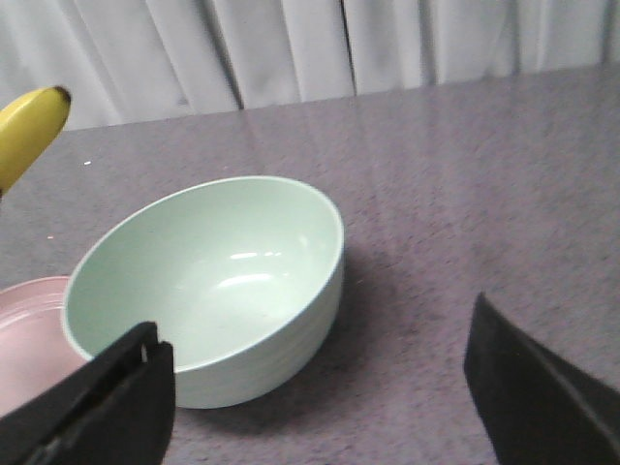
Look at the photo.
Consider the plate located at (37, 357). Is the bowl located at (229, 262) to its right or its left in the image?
right
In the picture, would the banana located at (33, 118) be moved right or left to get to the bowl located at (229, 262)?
right
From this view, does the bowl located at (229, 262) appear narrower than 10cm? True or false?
false
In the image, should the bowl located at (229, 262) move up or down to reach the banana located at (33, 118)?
up
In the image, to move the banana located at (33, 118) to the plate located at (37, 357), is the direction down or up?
down
